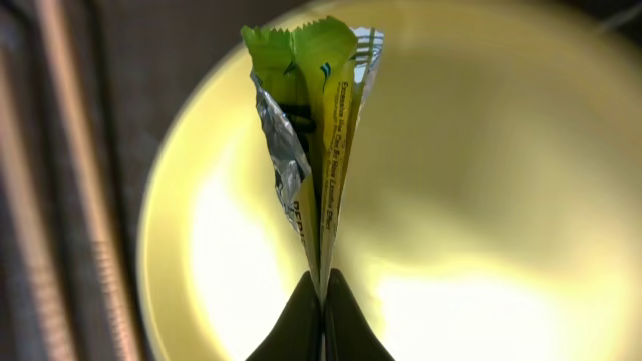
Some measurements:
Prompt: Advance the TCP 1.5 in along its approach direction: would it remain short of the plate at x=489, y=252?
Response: Nope.

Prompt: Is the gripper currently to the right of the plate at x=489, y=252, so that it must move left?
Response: Nope.

